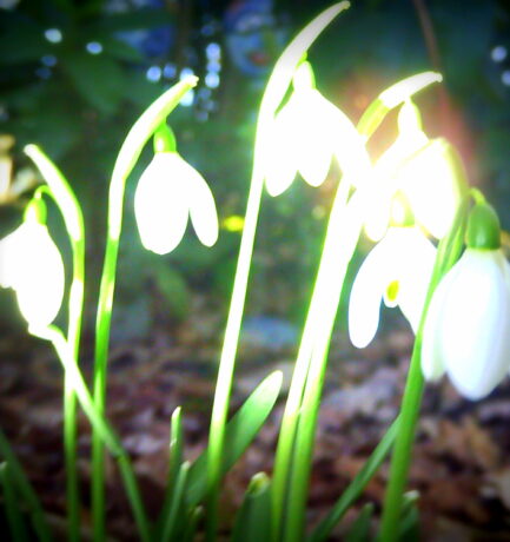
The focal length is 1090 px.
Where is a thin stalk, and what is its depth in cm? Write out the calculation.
Pixel: (244, 252)
Endpoints: (211, 540), (324, 12)
Size in the image = sqrt((324 - 211)**2 + (540 - 12)**2) = 540 px
Actual size ~ 9.7 cm
Depth = focal length * actual size / size in the image = 1090 * 9.7 / 540 = 19.6 cm
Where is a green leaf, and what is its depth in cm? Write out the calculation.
Pixel: (237, 435)
Endpoints: (186, 501), (282, 375)
Size in the image = sqrt((282 - 186)**2 + (501 - 375)**2) = 158 px
Actual size ~ 3.2 cm
Depth = focal length * actual size / size in the image = 1090 * 3.2 / 158 = 22.1 cm
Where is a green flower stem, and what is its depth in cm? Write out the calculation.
Pixel: (110, 275)
Endpoints: (95, 536), (177, 84)
Size in the image = sqrt((177 - 95)**2 + (536 - 84)**2) = 459 px
Actual size ~ 8.3 cm
Depth = focal length * actual size / size in the image = 1090 * 8.3 / 459 = 19.7 cm
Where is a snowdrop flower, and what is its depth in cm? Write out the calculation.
Pixel: (391, 278)
Endpoints: (357, 346), (417, 227)
Size in the image = sqrt((417 - 357)**2 + (346 - 227)**2) = 133 px
Actual size ~ 2.3 cm
Depth = focal length * actual size / size in the image = 1090 * 2.3 / 133 = 18.8 cm
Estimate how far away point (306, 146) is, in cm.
19.4
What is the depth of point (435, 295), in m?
0.176
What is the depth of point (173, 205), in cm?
19.8
